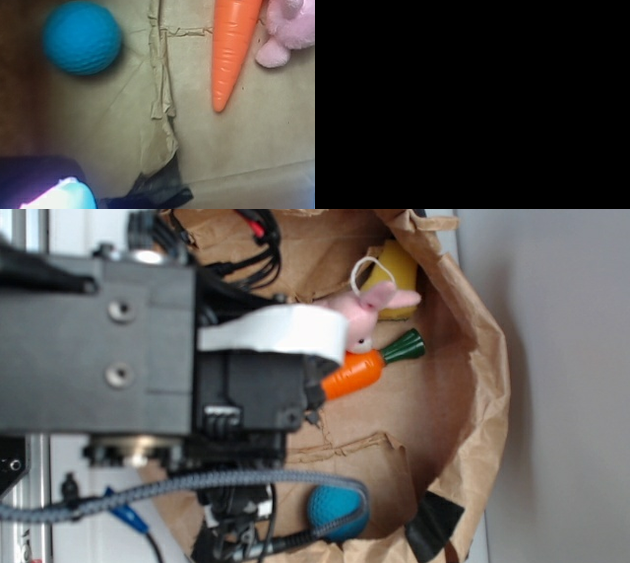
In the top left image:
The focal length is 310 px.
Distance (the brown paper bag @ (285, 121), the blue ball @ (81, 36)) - 12.8 centimetres
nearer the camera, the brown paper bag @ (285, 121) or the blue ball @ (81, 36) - the blue ball
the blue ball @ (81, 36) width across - 4.1 centimetres
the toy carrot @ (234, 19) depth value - 17.4 centimetres
